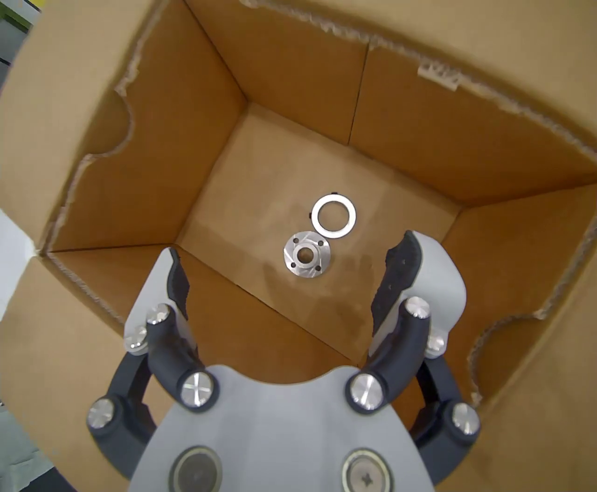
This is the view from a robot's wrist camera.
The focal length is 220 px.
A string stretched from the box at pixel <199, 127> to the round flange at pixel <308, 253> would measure 18.7 centimeters.
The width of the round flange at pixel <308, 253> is 5.7 centimeters.
